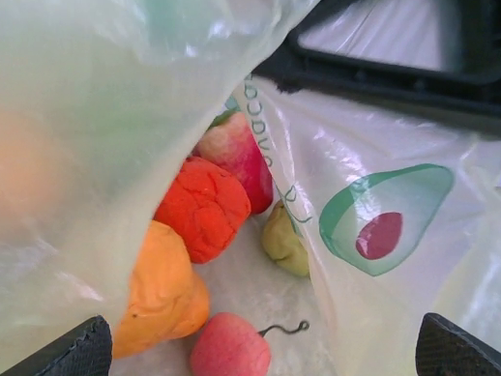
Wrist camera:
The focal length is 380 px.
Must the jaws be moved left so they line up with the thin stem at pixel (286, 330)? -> nope
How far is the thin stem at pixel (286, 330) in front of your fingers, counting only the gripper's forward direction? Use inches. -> 4.7 inches
